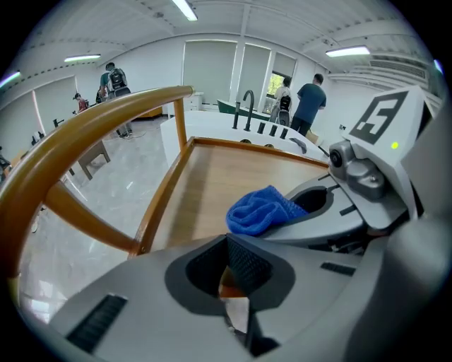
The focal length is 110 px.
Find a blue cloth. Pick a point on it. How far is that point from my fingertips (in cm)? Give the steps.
Where the fingertips would meet: pixel (233, 231), depth: about 11.0 cm
Blue cloth: pixel (264, 208), depth: about 10.5 cm
Forward = object depth - fingertip depth = 10.5 - 11.0 = -0.5 cm
Right of the fingertips: about 3.2 cm
Down from the fingertips: about -2.7 cm
Straight-line distance = sqrt(forward^2 + right^2 + down^2) = sqrt((-0.5)^2 + 3.2^2 + (-2.7)^2) = 4.2 cm
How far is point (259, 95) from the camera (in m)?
2.85
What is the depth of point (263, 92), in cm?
273.5
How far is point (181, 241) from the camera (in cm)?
11.9
